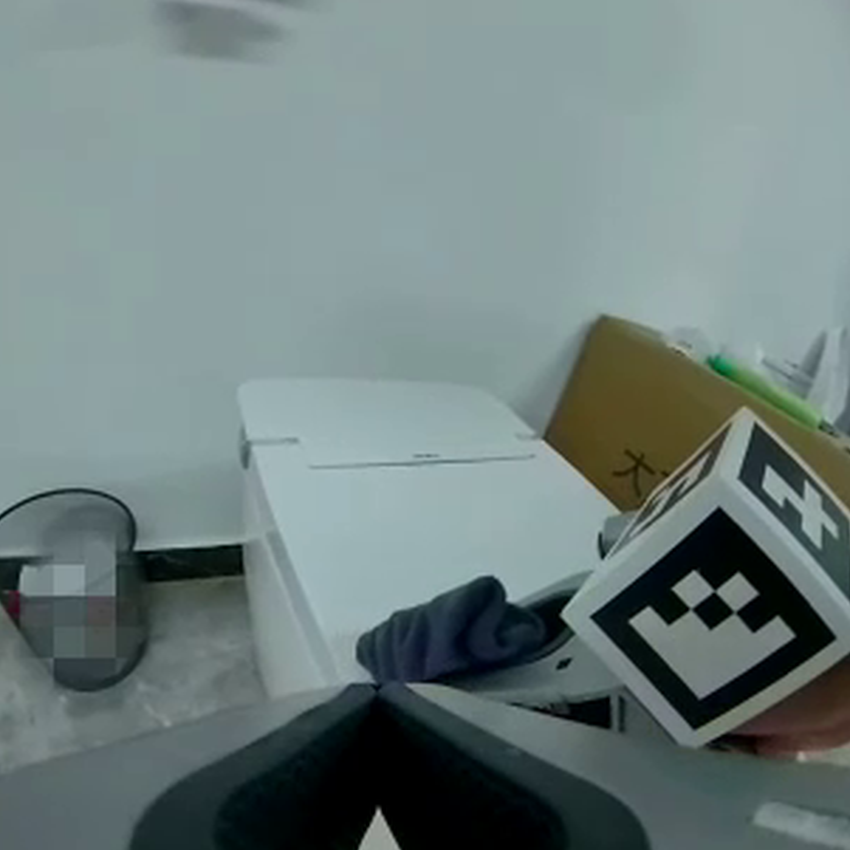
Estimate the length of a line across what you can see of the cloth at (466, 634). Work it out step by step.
Actual size: about 9.7 cm
Opposite edges: (368, 675), (533, 607)
Size in the image = sqrt((533 - 368)^2 + (675 - 607)^2) = 178 px
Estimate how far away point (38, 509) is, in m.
0.593
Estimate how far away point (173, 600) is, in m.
0.785
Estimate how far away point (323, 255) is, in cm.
57.8
